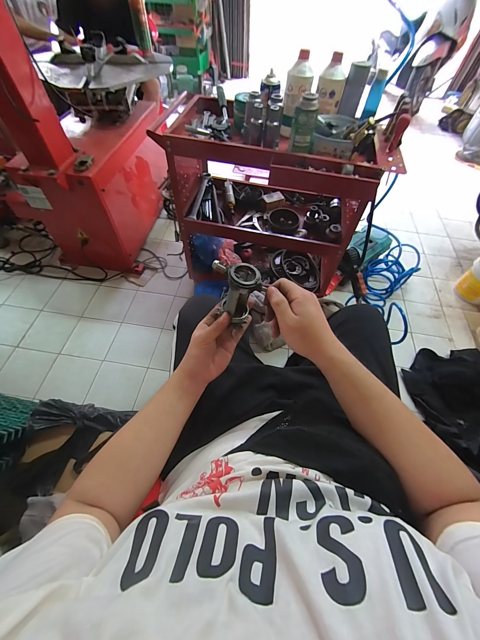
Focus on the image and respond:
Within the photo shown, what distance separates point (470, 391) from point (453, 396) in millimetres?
67

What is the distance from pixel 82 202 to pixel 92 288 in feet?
1.428

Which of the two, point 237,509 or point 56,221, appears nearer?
point 237,509

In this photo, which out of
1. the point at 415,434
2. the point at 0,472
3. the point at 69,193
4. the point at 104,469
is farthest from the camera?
the point at 69,193

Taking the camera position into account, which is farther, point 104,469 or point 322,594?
point 104,469

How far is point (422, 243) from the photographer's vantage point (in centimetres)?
179.1

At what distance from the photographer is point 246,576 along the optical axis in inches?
8.47

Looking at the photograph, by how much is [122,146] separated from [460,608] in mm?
1553

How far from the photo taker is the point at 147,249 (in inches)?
62.43

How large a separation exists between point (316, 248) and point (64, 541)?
1.430m

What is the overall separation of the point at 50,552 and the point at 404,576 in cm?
31.4

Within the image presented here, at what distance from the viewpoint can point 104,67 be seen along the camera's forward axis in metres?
1.215

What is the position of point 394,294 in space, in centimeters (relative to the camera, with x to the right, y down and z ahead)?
(89.7, -15.0, 152.3)

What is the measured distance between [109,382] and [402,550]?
1125 mm

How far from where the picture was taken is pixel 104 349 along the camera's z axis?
118.9cm

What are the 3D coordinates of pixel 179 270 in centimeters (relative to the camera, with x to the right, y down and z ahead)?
(-35.0, -28.4, 151.5)

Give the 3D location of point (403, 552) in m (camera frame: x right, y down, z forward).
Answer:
(0.129, 0.183, 0.206)

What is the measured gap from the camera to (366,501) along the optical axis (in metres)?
0.292

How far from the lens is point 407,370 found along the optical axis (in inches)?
47.39

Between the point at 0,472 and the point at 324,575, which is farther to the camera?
the point at 0,472

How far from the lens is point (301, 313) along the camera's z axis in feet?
1.187

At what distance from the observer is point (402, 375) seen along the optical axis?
1.194 meters

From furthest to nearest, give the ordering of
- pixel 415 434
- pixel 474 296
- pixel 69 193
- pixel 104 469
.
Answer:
pixel 474 296 > pixel 69 193 > pixel 104 469 > pixel 415 434
